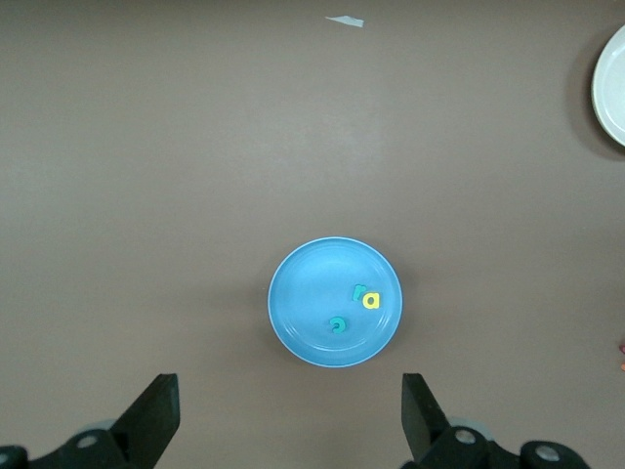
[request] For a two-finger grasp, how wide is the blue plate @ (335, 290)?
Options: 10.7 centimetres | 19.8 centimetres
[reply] 19.8 centimetres
